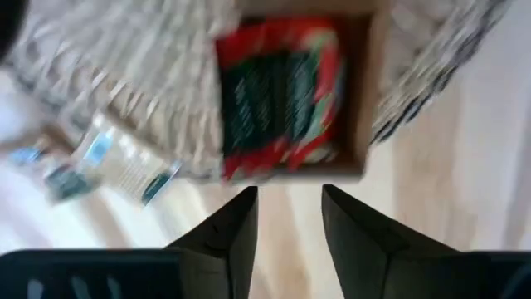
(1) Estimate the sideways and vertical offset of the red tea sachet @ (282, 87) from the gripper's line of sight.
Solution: 0.3 cm left and 4.1 cm up.
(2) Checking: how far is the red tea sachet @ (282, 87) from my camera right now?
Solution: About 12.6 cm from the camera.
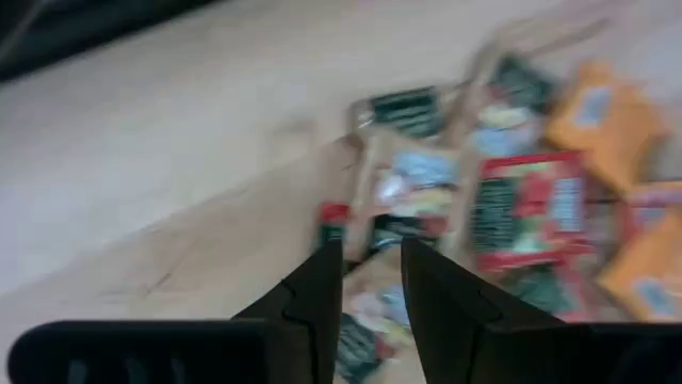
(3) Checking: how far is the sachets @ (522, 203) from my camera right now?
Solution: About 20.7 cm from the camera.
